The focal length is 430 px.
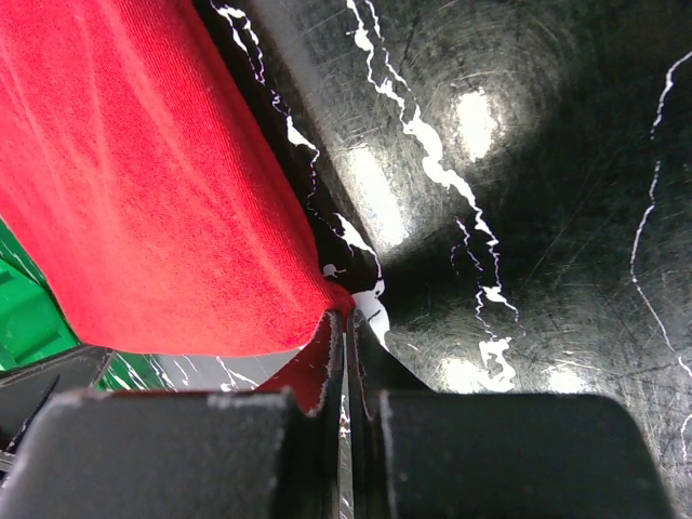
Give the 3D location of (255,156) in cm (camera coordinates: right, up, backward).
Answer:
(-2.8, 3.2, -12.7)

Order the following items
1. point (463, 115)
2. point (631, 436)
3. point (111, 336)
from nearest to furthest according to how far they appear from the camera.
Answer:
point (631, 436), point (463, 115), point (111, 336)

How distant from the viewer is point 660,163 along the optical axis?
0.08 m

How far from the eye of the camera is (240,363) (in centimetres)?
22.9

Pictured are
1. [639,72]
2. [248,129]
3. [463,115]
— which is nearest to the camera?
[639,72]

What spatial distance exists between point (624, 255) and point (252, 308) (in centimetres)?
12.0

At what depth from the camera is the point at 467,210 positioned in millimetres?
105

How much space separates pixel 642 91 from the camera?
2.90 inches

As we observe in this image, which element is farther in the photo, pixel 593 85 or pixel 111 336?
pixel 111 336

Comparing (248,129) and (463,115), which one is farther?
(248,129)

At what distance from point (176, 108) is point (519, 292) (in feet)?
0.35

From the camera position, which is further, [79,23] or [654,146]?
[79,23]

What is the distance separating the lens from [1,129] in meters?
0.21

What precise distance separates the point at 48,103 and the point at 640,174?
197 millimetres

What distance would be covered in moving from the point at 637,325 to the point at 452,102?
66 millimetres

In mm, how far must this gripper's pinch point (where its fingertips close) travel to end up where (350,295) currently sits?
9

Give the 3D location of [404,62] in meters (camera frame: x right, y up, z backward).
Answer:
(0.012, 0.045, -0.095)

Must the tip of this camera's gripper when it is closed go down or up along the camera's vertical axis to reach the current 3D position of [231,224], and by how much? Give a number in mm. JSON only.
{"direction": "up", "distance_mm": 32}

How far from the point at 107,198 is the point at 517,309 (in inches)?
6.27

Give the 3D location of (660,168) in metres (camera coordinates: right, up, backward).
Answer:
(0.058, 0.018, -0.078)

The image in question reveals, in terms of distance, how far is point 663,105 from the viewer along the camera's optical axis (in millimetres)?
73

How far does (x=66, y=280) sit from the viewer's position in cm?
26.9

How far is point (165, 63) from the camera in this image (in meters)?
0.12

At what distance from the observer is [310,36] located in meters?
0.10

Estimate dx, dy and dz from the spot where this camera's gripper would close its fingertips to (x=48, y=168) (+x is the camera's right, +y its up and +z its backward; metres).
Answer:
(-0.145, 0.066, -0.055)

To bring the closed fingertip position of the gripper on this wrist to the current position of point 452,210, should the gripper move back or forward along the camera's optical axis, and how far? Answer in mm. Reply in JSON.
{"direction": "back", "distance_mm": 41}

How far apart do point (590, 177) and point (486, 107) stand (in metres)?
0.03
